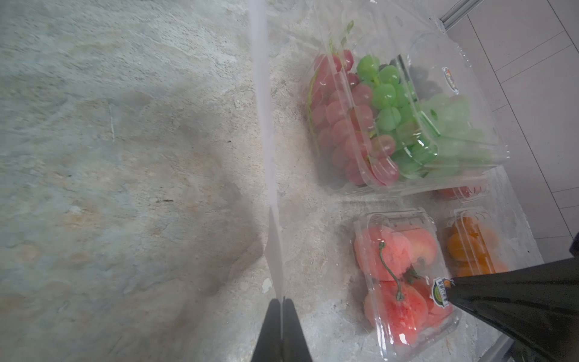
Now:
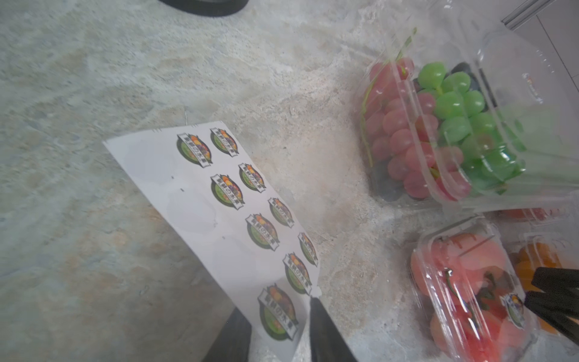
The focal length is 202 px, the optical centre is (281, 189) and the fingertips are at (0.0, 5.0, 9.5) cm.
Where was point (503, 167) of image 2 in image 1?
[420, 153]
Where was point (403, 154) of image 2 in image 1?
[343, 143]
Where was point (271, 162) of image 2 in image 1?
[215, 157]
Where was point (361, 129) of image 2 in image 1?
[309, 120]
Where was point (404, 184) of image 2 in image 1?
[345, 172]
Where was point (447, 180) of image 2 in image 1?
[377, 167]
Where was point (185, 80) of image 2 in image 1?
[108, 69]
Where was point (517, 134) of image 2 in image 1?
[432, 122]
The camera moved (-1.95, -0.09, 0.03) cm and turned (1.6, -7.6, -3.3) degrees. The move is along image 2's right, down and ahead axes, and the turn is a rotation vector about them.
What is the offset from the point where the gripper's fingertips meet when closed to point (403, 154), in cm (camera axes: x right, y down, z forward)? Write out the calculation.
In image 1: (343, 143)
Lens distortion: small
Without the rotation = (343, 143) rotated by (-1.6, 7.6, 3.3) degrees = (376, 151)
Shift in x = 376 - 403 = -27 px
Pixels from centre = 376 - 281 = 95 px
Depth = (focal length * move right - pixels from centre * move ahead) / shift = (202 * (-1.95) - 95 * 0.03) / (-27) = (-393.9 - 2.85) / (-27) = -396.75 / (-27) = 14.7 cm
Right of the camera ≈ 9.0 cm
Down from the camera ≈ -2.4 cm
Offset = (right, down, depth) - fingertips = (9.0, -2.4, 14.7) - (0.0, 5.0, 9.5) = (9.0, -7.4, 5.2) cm
If I closed now, would that point be between the fingertips? no
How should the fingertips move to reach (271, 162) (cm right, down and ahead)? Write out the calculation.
In image 1: (215, 157)
Lens distortion: small
Without the rotation = (215, 157) rotated by (-1.6, 7.6, 3.3) degrees = (245, 161)
Shift in x = 245 - 271 = -26 px
Pixels from centre = 245 - 281 = -36 px
Depth = (focal length * move right - pixels from centre * move ahead) / shift = (202 * (-1.95) - (-36) * 0.03) / (-26) = (-393.9 - (-1.08)) / (-26) = -392.82 / (-26) = 15.1 cm
Right of the camera = (x - centre x) * depth / focal length = (271 - 281) * 15.1 / 202 = -0.7 cm
Down from the camera = (y - centre y) * depth / focal length = (162 - 189) * 15.1 / 202 = -2.0 cm
Offset = (right, down, depth) - fingertips = (-0.7, -2.0, 15.1) - (0.0, 5.0, 9.5) = (-0.7, -7.0, 5.6) cm
If I closed now, would that point be between the fingertips? no
